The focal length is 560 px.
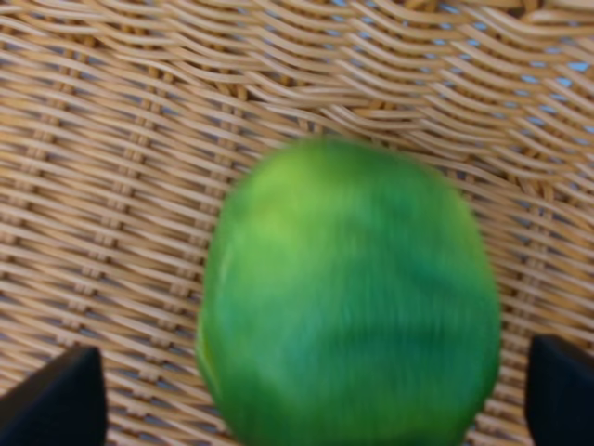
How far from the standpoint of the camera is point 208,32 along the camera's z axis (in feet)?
0.51

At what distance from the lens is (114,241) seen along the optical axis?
16.5 cm

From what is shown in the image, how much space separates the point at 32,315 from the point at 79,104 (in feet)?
0.20

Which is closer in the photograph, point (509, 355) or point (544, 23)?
point (544, 23)

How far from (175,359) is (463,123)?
0.350ft

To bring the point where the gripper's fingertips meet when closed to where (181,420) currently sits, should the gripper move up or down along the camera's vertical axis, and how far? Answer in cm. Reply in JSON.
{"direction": "down", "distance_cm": 2.5}

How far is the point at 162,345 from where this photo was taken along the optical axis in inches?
6.45

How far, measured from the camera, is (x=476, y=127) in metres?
0.16

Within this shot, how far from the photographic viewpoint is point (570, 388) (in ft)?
0.33

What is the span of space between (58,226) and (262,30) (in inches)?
3.18

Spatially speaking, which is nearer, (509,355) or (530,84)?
(530,84)

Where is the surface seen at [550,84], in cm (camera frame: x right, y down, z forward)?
(6.5, -3.6, 14.4)

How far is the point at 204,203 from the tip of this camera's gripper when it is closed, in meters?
0.07

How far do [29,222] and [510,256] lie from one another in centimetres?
14.2

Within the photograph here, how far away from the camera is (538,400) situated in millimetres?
113

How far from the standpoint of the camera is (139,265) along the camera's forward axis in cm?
16.4

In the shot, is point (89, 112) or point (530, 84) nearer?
point (530, 84)

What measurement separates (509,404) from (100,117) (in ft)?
0.49

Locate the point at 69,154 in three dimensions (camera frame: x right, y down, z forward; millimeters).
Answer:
(-66, -21, 165)

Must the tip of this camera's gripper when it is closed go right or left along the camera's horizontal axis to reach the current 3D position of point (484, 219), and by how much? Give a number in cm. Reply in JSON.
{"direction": "right", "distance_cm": 5.3}

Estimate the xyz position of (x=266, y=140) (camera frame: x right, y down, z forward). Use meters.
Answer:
(-0.009, -0.026, 0.168)

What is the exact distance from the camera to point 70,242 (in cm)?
16.4

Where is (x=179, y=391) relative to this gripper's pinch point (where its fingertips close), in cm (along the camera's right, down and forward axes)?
(-3.8, 1.7, 4.3)

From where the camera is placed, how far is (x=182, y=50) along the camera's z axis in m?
0.16
